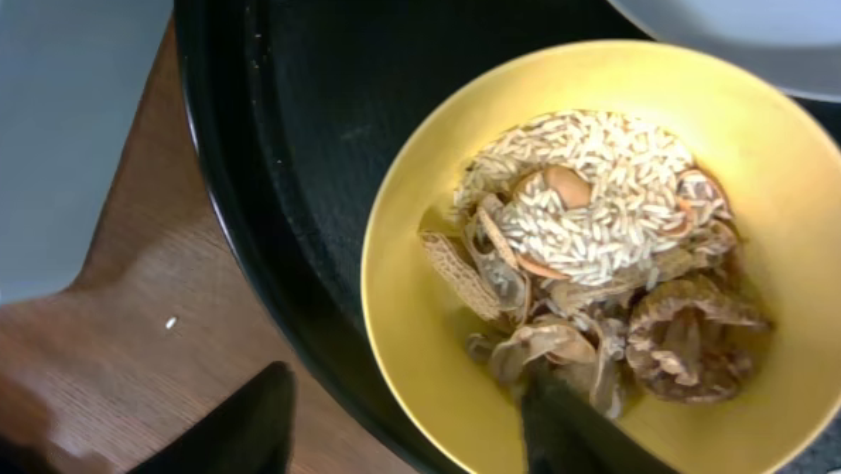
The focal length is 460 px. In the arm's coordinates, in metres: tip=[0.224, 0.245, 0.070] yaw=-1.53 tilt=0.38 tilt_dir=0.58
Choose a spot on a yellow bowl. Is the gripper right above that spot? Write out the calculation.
Yellow bowl: pixel (758, 142)
Going straight down, the gripper lands at: (438, 308)
Error right in the image ≈ 0.080 m
Error up in the image ≈ 0.052 m
Image right, in the arm's axes = (cos(yaw), sin(yaw)) = (cos(-1.53), sin(-1.53)) = (0.041, -0.999)
Image up, in the arm's axes = (-sin(yaw), cos(yaw)) = (0.999, 0.041)
Move = error right × image right + error up × image up = 0.080 × (0.041, -0.999) + 0.052 × (0.999, 0.041) = (0.055, -0.078) m
New position = tip + move = (0.224, 0.245) + (0.055, -0.078) = (0.279, 0.167) m
Distance to move = √(0.055² + (-0.078)²) = 0.095 m
Lined up (within 0.02 m)? 0.095 ≥ 0.02, so no
